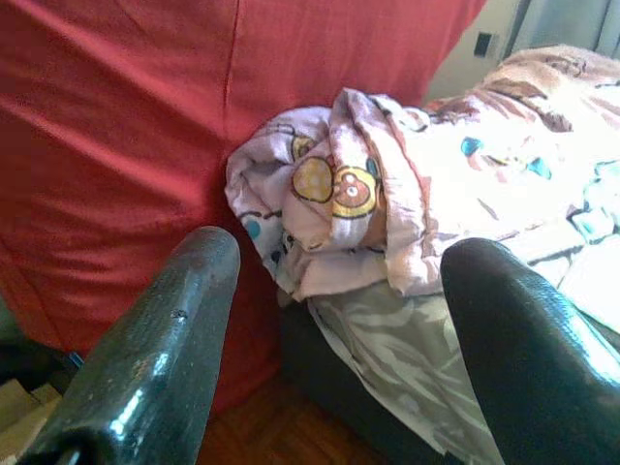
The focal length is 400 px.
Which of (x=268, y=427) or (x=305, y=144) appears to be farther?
(x=268, y=427)

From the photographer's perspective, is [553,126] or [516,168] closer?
[516,168]

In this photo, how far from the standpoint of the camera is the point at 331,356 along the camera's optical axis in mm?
641

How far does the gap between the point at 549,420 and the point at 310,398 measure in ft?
2.620

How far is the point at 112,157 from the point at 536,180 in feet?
1.899

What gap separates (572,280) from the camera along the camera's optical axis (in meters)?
0.487

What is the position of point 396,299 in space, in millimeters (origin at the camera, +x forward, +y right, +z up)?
(502, 108, -85)

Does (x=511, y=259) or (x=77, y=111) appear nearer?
(x=511, y=259)

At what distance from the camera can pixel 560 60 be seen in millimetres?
1201

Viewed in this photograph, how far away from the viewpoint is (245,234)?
640 mm

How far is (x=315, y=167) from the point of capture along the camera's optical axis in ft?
1.774

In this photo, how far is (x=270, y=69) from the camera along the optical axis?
52.8 centimetres

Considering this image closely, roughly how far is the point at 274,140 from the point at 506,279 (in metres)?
0.541

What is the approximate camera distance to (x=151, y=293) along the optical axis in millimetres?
69

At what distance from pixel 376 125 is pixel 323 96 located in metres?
0.147

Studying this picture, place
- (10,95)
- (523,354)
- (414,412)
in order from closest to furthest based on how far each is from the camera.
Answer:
1. (523,354)
2. (10,95)
3. (414,412)

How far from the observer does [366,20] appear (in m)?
0.596

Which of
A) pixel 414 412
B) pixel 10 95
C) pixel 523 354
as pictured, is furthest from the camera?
pixel 414 412

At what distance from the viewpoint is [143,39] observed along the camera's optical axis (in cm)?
36.5

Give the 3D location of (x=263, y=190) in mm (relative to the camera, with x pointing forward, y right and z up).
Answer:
(575, -73, 63)

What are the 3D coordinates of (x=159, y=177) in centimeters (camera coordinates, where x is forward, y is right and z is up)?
(48.5, -19.0, 6.9)

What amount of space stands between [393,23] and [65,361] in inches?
28.85

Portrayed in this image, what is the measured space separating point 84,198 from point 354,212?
0.305m
